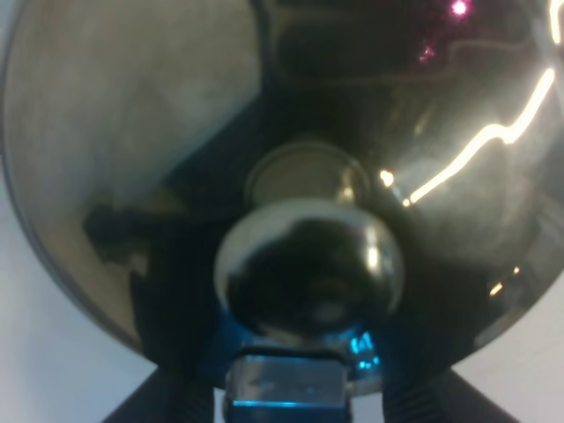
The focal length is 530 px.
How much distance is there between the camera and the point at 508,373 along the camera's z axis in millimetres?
219

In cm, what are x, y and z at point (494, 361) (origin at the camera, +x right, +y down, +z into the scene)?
(8.5, 6.1, 21.6)

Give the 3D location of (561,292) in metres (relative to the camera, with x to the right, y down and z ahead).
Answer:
(0.103, 0.031, 0.198)

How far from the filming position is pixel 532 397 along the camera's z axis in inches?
8.88

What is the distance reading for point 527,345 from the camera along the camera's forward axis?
212 mm

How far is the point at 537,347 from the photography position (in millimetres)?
212

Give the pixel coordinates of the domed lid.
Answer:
(133, 133)

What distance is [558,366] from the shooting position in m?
0.216

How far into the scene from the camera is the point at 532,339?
0.211 metres

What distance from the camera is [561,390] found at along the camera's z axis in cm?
22.3

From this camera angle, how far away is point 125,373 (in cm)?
21.1
